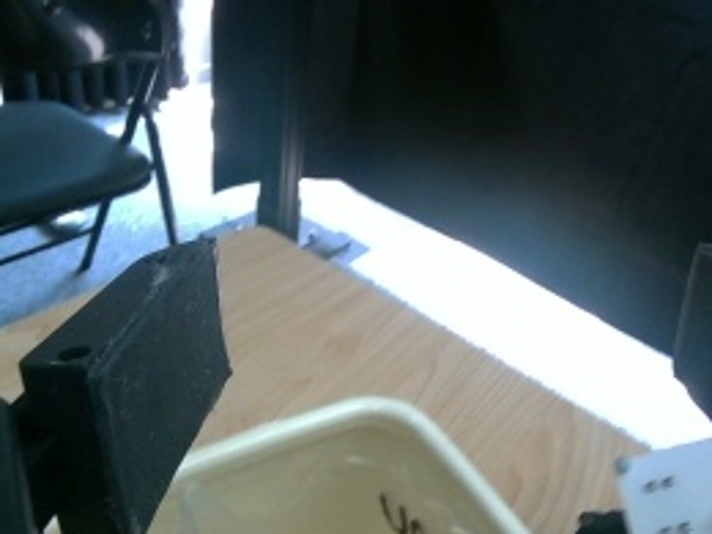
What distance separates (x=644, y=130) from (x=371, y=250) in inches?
33.05

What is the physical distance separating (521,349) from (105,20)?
1.08m

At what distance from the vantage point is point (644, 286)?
3.897 ft

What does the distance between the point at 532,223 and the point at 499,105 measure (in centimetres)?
27.2

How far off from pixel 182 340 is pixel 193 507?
0.464 ft

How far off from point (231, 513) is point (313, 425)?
4.2 cm

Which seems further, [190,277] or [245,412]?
[245,412]

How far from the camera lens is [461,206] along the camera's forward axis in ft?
4.72

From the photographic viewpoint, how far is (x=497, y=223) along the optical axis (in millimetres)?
1384

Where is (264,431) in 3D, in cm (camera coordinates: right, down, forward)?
(-3.3, 6.0, 21.9)

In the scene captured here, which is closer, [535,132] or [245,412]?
[245,412]

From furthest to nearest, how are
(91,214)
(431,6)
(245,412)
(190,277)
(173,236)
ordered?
1. (91,214)
2. (431,6)
3. (173,236)
4. (245,412)
5. (190,277)

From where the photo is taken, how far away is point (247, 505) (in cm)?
22.1

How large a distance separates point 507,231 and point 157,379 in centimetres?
134.8

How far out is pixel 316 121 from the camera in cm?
150.9

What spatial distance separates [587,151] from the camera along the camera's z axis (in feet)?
3.86

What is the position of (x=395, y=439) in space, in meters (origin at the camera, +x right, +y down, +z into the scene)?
(0.016, 0.068, 0.234)

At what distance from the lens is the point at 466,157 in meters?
1.38

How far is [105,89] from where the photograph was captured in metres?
2.17

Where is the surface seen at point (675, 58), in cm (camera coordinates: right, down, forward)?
(57.3, -37.4, 101.6)

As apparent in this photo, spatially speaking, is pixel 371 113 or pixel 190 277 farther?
pixel 371 113

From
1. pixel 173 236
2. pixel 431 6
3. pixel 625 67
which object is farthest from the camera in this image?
pixel 431 6

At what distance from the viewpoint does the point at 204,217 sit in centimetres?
172.8
